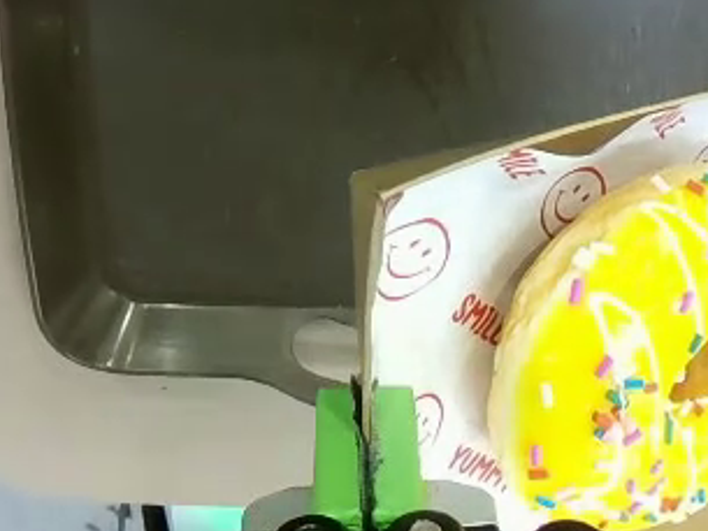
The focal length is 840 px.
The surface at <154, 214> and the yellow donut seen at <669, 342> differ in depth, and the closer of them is the yellow donut seen at <669, 342>.
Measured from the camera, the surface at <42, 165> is 30 centimetres away.
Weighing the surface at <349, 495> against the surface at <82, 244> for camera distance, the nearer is the surface at <349, 495>.
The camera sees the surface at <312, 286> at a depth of 34 centimetres.
